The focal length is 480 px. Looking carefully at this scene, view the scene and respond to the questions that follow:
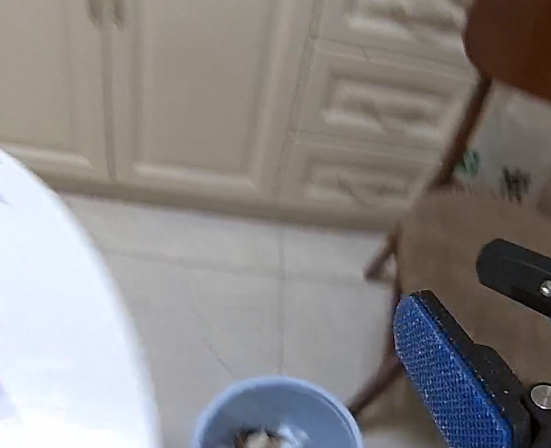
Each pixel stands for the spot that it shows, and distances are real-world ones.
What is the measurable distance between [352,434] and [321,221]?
0.683 m

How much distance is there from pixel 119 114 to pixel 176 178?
21.9 cm

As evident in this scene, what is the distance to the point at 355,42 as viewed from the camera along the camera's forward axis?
94.6cm

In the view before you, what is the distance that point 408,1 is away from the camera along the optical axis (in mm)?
881

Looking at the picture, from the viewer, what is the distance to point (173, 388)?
95.9 cm

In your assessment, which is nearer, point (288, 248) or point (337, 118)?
point (337, 118)

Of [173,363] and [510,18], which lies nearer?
[510,18]

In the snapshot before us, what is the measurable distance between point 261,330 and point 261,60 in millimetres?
583

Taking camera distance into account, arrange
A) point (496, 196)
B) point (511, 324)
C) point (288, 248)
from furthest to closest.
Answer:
point (288, 248)
point (496, 196)
point (511, 324)

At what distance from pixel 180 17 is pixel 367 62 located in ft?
1.282

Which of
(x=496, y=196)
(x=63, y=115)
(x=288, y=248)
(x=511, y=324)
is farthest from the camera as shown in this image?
(x=288, y=248)

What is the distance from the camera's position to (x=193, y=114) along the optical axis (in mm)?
1069

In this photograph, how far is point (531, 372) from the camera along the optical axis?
0.615 metres

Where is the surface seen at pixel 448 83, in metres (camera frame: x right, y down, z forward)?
(0.385, -0.292, 1.012)

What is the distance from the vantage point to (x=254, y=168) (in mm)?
1180

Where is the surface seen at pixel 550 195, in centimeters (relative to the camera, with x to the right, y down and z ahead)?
(72.9, -5.3, 116.9)

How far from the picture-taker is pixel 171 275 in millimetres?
1149

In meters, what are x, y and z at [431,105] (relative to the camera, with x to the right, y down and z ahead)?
(0.353, -0.251, 1.053)

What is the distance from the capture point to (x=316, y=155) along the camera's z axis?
1.153 metres

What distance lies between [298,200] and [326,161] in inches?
5.55

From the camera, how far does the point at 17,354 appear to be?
22.3 centimetres

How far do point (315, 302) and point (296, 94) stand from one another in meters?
0.487
